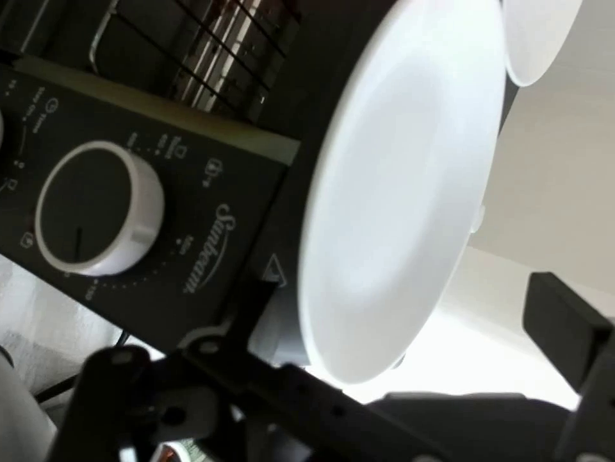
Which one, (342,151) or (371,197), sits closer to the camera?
(342,151)

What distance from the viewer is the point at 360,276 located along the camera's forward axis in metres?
0.210

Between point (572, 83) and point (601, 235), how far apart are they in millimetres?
343

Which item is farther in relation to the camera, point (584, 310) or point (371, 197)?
point (371, 197)

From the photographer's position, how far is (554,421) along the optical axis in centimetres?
8.8

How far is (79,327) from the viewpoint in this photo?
333mm

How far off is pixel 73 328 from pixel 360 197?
0.819ft

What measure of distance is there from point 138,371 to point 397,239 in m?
0.152

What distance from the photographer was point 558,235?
833 mm

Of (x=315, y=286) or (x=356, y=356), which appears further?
(x=356, y=356)

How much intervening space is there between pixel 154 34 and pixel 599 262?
79.9cm

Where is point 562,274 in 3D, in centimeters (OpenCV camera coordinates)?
(43.5, 7.4, 79.8)

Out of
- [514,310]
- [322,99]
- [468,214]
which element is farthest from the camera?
[514,310]

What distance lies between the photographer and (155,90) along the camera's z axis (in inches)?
9.33

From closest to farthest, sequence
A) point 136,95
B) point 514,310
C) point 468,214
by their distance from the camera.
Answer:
point 136,95, point 468,214, point 514,310

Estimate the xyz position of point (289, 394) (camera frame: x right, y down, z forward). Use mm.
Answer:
(-3, 31, 88)

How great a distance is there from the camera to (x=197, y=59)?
252 millimetres

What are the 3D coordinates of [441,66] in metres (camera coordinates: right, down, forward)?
(0.055, -0.068, 0.194)

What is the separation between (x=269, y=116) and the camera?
0.159 m

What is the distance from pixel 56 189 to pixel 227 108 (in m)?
0.147

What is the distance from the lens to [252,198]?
0.477ft

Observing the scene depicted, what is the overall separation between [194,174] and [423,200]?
124mm

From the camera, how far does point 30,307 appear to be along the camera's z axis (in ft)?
0.998
